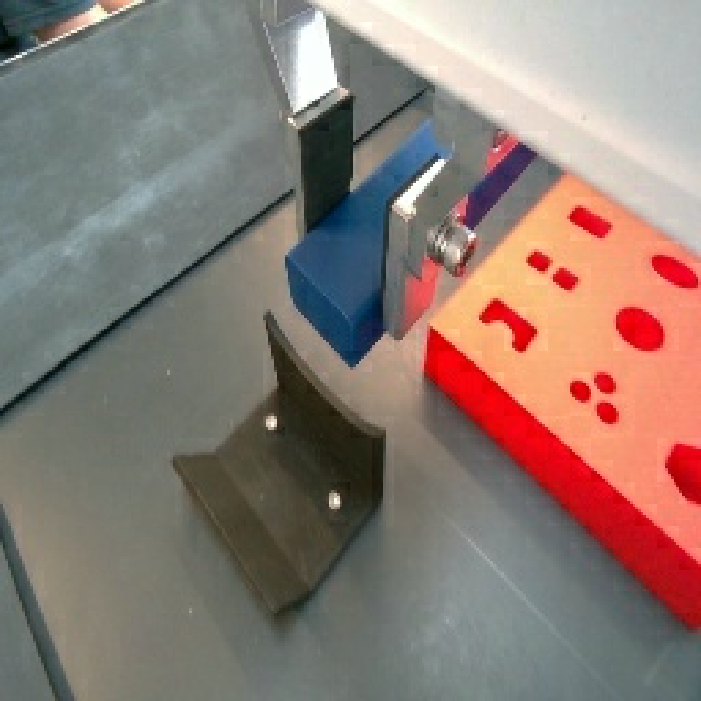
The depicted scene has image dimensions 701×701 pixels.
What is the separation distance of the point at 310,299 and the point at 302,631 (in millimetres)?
215

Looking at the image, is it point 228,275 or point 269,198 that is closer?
point 228,275

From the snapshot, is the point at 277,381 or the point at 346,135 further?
the point at 277,381

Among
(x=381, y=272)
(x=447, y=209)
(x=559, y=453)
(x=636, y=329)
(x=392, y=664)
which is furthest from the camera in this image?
(x=636, y=329)

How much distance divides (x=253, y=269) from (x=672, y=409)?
0.383 meters

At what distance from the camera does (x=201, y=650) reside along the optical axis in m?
0.286

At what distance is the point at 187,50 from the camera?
47.9 centimetres

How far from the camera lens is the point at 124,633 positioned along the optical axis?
0.294 m

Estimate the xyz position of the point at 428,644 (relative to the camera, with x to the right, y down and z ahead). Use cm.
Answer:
(5.7, 14.6, 28.1)

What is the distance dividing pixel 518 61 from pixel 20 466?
1.435 ft

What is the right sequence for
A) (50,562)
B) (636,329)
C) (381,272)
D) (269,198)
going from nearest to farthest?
(381,272), (50,562), (636,329), (269,198)

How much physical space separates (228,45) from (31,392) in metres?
0.355

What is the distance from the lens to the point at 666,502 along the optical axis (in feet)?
0.878

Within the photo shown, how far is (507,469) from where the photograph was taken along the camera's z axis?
0.338 metres

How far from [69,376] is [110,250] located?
10.2 cm

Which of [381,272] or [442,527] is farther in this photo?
[442,527]

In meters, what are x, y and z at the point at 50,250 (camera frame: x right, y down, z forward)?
(-0.283, -0.073, 0.410)

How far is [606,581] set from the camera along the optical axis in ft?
0.963

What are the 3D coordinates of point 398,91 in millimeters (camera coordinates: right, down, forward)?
(80, -278, 609)

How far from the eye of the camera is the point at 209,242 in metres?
0.477

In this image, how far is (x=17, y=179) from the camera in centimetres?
40.2

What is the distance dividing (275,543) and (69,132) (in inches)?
14.46

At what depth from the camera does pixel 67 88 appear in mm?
424
